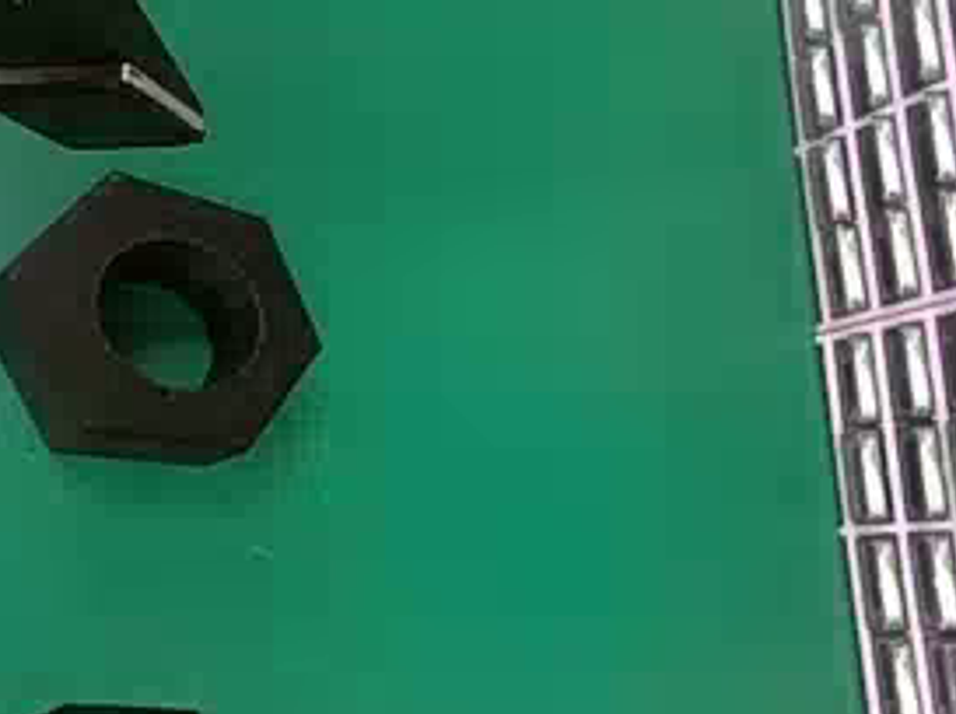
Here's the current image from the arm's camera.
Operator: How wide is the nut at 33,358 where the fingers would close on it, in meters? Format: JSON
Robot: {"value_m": 0.088}
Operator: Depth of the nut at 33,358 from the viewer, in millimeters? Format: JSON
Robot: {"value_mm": 217}
